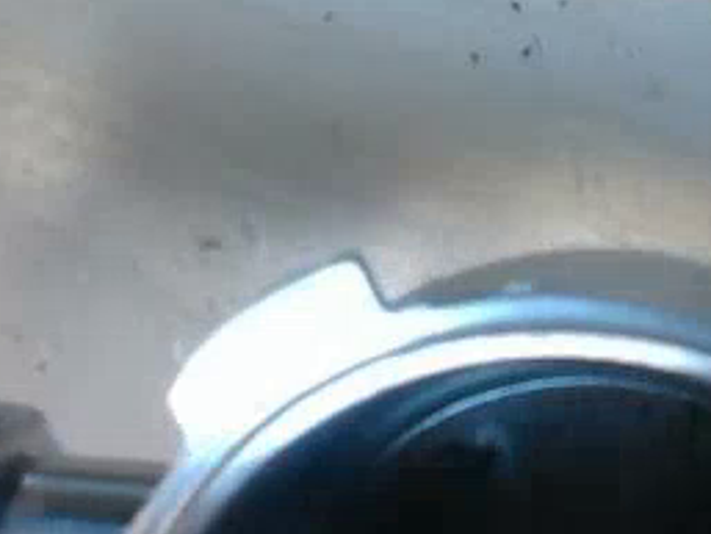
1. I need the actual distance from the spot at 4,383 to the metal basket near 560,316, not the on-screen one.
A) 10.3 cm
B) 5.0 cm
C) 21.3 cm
C
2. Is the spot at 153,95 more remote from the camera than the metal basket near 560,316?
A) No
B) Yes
B
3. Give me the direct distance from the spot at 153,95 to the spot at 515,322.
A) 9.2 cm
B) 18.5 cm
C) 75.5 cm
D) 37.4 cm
B
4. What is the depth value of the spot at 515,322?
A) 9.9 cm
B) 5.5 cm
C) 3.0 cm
A
